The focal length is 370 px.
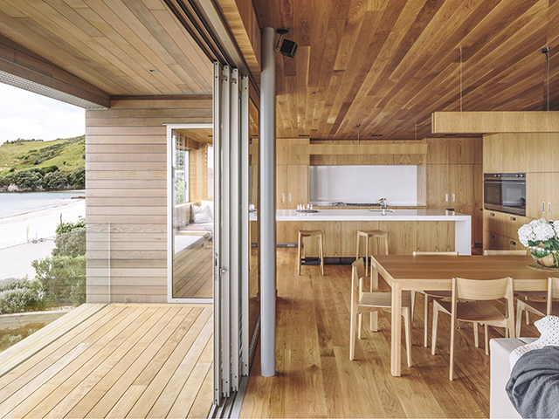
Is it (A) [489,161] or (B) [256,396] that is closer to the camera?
(B) [256,396]

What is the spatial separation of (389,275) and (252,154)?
1.42 m

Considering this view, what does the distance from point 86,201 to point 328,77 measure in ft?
9.74

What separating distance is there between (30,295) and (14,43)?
1.49 metres

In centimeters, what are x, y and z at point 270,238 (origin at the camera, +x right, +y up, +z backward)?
(-7, -22, -282)

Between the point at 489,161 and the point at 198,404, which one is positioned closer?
the point at 198,404

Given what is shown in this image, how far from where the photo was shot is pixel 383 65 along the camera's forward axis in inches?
132

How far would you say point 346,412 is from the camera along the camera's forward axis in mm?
2281

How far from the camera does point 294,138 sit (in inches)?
330

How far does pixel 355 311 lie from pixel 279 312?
1.37 m

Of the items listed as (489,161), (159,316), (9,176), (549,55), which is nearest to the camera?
(9,176)

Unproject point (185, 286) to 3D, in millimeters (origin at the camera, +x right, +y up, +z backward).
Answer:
(-1132, -932, -4488)

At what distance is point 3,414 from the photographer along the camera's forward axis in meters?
2.21

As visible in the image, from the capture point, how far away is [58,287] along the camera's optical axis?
314cm

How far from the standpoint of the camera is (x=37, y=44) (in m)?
2.34

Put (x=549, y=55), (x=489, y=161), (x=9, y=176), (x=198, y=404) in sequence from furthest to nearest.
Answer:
1. (x=489, y=161)
2. (x=549, y=55)
3. (x=198, y=404)
4. (x=9, y=176)

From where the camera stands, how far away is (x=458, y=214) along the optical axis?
243 inches

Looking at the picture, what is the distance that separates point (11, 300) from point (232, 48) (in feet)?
5.68

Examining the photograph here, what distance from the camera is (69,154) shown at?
1970 mm

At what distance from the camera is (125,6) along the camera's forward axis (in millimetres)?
2176

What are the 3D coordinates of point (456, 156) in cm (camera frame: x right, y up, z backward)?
(389, 116, -819)

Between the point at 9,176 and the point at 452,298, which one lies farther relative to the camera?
the point at 452,298

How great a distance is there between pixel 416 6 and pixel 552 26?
1.08 meters
